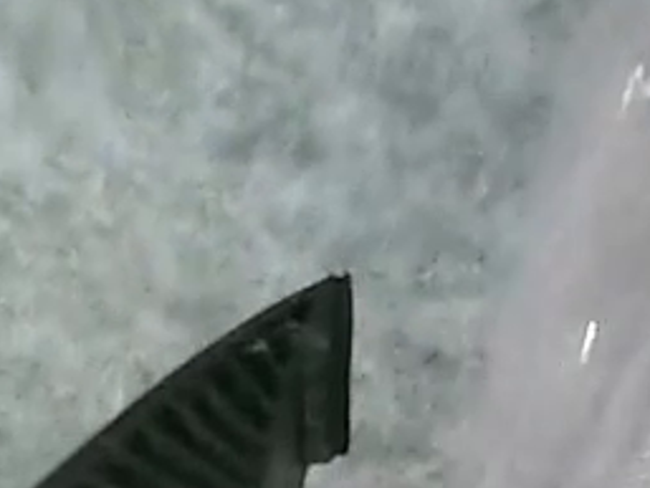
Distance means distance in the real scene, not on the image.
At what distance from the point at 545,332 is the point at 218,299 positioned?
0.152 feet

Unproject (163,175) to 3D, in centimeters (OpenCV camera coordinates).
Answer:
(-2.2, -0.9, 15.6)

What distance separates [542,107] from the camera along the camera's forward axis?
0.473 ft

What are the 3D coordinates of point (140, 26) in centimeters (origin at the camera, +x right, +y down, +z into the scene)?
(-2.3, -2.8, 14.6)

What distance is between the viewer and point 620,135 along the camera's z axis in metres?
0.145

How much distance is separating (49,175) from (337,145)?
3.9 cm

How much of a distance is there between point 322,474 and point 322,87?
0.207 feet

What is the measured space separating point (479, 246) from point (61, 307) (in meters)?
0.060

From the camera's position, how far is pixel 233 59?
0.147 m

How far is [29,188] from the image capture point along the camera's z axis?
6.30 inches

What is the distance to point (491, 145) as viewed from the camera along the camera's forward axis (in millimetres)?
148

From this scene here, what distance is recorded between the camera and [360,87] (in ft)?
0.480

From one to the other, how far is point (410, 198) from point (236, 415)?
2.08 inches

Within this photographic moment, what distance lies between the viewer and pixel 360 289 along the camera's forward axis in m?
0.161

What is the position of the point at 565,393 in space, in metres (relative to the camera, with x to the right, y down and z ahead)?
(0.035, 0.022, 0.164)

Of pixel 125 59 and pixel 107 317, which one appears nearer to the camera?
pixel 125 59

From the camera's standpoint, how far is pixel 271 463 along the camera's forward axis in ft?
0.342

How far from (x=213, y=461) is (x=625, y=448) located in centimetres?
8.4

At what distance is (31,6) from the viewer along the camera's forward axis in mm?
147
